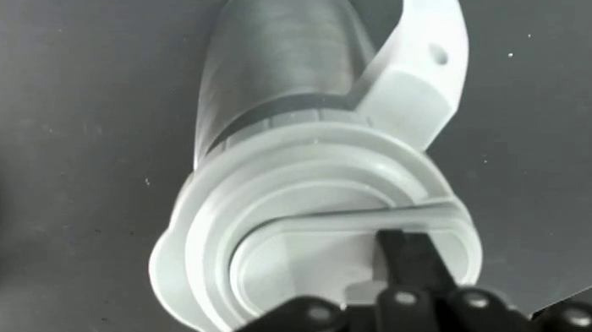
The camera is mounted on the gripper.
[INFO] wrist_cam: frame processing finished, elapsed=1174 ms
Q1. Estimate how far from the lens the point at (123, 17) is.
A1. 37.7 centimeters.

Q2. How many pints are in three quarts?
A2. There are six pints in three quarts.

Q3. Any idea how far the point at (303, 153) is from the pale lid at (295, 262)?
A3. 3.1 centimeters.

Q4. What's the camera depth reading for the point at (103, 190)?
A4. 42.5 centimeters.

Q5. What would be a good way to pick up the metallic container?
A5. Grip it firmly by the handle

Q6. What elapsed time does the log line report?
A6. 1174 ms

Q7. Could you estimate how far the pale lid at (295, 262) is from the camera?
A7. 16.8 centimeters.

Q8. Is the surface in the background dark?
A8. Yes, the surface in the background is dark grey.

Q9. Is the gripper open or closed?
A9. Can't tell from this view

